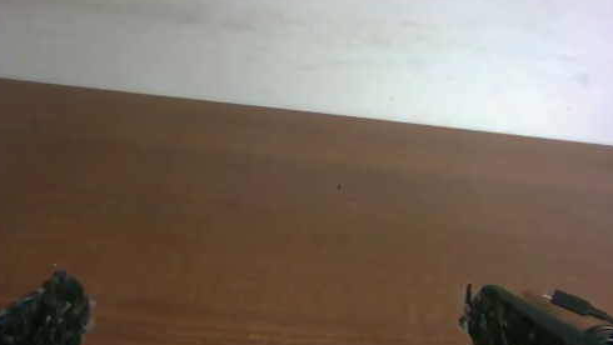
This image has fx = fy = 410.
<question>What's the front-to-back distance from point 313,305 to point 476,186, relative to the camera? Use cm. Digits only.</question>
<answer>18.2</answer>
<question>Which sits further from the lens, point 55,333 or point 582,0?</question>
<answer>point 582,0</answer>
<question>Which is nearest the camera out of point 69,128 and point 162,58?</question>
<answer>point 69,128</answer>
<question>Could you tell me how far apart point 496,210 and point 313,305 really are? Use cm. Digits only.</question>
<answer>25.3</answer>
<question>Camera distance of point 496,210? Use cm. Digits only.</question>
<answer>45.3</answer>
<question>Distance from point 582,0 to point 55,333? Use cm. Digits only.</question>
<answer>66.9</answer>
